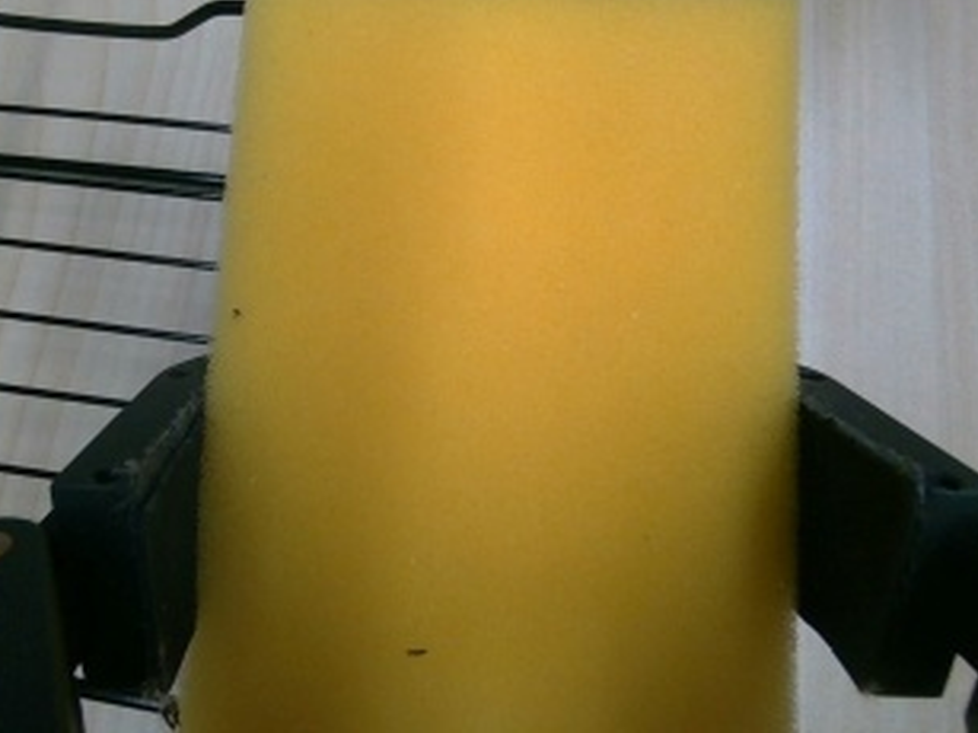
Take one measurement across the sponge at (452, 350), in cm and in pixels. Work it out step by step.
Actual size ≈ 6.7 cm
Opposite edges: (218, 350), (794, 350)
Apparent size = 794 − 218 = 576 px
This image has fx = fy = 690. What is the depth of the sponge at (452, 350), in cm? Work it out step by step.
Distance = focal length × actual size / apparent size = 690 × 6.7 / 576 = 8.0 cm
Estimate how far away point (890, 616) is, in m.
0.068
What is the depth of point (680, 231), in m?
0.077
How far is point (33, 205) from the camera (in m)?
0.205
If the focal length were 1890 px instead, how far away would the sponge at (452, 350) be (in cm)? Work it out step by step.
Distance = focal length × actual size / apparent size = 1890 × 6.7 / 576 = 22.0 cm
